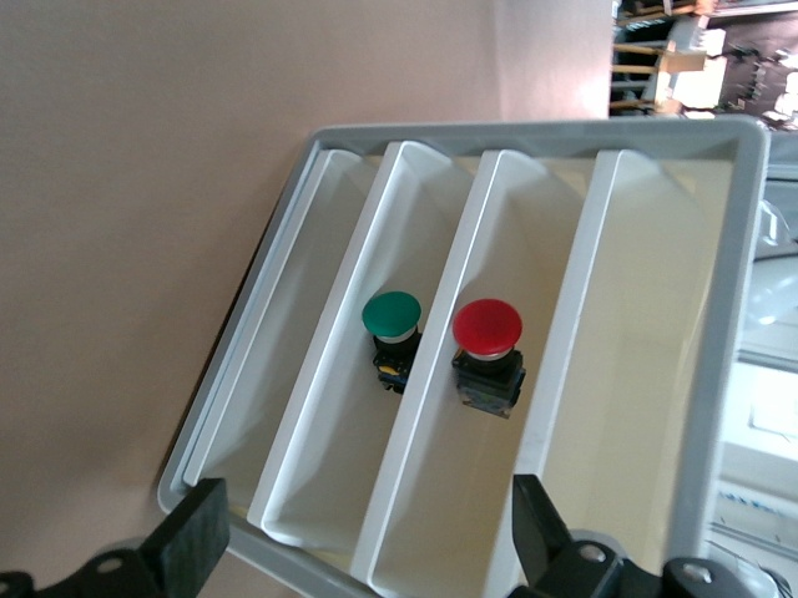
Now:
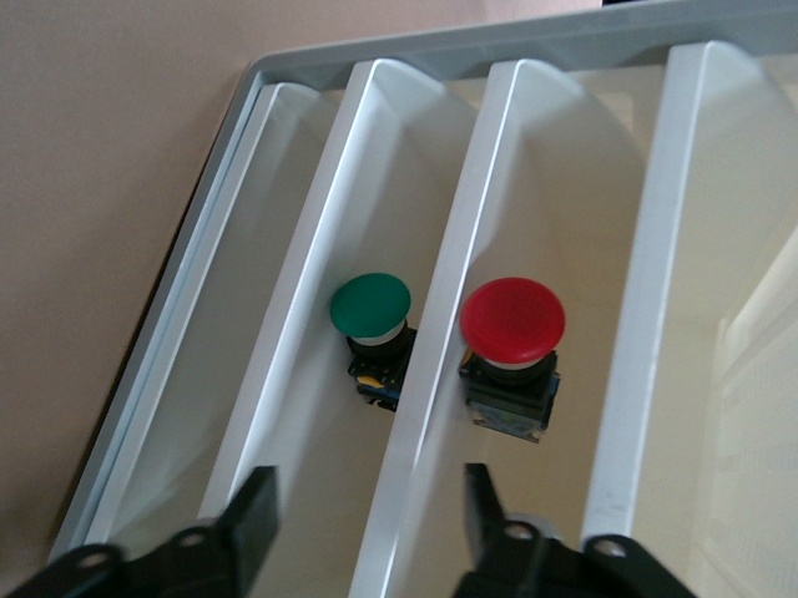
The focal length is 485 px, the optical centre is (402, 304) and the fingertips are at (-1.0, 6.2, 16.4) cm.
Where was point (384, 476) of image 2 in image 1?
[392, 440]
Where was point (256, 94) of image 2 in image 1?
[314, 156]
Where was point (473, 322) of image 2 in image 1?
[459, 328]
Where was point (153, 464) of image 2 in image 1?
[230, 426]
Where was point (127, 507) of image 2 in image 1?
[212, 454]
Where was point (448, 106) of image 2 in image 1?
[454, 173]
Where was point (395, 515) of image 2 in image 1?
[398, 468]
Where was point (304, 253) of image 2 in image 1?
[349, 276]
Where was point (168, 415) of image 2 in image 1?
[242, 392]
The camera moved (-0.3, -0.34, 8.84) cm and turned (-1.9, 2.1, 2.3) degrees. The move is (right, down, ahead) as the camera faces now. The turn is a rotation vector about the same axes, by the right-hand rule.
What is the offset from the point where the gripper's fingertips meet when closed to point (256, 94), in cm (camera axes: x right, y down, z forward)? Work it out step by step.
In image 1: (314, 156)
Lens distortion: small
With the camera's turn undone = (314, 156) rotated by (1.9, -2.1, -2.3) degrees = (288, 141)
Parallax in y = 141 - 94 = 47 px
Pixels from centre = 141 - 304 = -163 px
Depth = (focal length * move down - pixels from centre * move ahead) / parallax = (485 * (-0.34) - (-163) * 8.84) / 47 = (-164.9 - (-1440.92)) / 47 = 1276.02 / 47 = 27.1 cm
Right of the camera ≈ -8.3 cm
Down from the camera ≈ -11.9 cm
Offset = (right, down, depth) - fingertips = (-8.3, -11.9, 27.1) - (-1.0, 6.2, 16.4) = (-7.3, -18.1, 10.7) cm
Between the fingers? no
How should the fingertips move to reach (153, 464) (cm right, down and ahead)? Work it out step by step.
In image 1: (230, 426)
Lens distortion: small
With the camera's turn undone = (230, 426) rotated by (1.9, -2.1, -2.3) degrees = (216, 418)
Parallax in x = 216 - 153 = 63 px
Pixels from centre = 216 - 402 = -186 px
Depth = (focal length * move right - pixels from centre * move ahead) / parallax = (485 * (-0.3) - (-186) * 8.84) / 63 = (-145.5 - (-1644.24)) / 63 = 1498.74 / 63 = 23.8 cm
Right of the camera ≈ -12.4 cm
Down from the camera ≈ 7.9 cm
Offset = (right, down, depth) - fingertips = (-12.4, 7.9, 23.8) - (-1.0, 6.2, 16.4) = (-11.4, 1.7, 7.4) cm
Between the fingers? no
